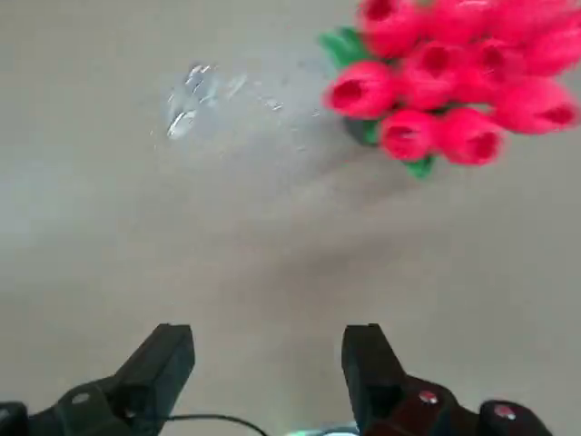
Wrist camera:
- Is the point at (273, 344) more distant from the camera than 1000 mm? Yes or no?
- No.
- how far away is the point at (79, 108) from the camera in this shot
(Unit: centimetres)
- 53.1 cm.
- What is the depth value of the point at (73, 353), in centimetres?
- 62.3 cm.
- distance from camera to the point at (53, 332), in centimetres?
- 61.7 cm.
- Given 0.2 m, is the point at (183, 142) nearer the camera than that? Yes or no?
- No.
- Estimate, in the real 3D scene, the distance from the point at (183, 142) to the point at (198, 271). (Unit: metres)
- 0.207 m.
